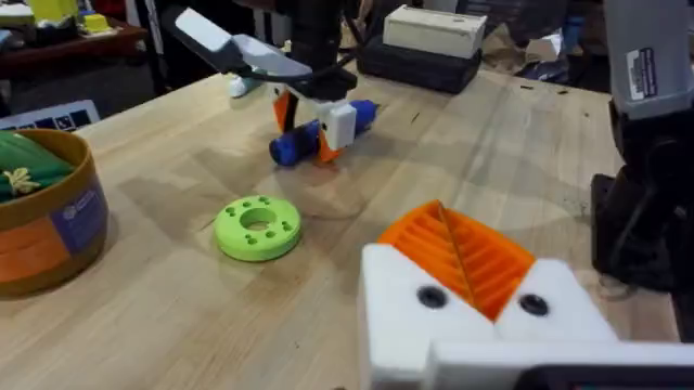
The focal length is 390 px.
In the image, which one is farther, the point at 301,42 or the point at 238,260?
the point at 301,42

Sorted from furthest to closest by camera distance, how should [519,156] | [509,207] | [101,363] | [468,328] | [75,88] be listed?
[75,88] → [519,156] → [509,207] → [101,363] → [468,328]

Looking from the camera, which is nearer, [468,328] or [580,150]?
[468,328]

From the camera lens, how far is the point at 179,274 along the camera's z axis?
0.37 metres

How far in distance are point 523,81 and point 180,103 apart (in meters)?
0.70

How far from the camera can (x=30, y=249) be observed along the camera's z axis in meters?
0.32

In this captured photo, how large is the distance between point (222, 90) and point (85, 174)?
442mm

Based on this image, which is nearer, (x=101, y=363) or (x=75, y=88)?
(x=101, y=363)

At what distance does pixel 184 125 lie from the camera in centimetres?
62.1

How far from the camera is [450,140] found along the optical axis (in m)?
0.62

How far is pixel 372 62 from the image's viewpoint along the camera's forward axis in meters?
0.82

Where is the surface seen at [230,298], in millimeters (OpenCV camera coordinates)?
(-101, 89, 352)

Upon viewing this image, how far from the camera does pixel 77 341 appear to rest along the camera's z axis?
311 millimetres

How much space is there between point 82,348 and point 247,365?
13.0 centimetres

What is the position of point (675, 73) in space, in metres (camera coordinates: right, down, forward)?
(0.270, -0.103, 0.323)

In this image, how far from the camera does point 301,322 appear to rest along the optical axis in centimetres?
33.6

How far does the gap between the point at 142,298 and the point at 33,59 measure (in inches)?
49.50

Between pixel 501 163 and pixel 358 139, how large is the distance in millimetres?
212

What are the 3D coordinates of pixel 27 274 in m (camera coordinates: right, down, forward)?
(-0.263, 0.063, 0.328)

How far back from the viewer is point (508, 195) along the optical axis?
50.3 centimetres

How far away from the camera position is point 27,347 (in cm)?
30.6

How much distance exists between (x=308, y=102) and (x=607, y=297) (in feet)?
1.24

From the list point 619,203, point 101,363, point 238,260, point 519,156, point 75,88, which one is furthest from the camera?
point 75,88
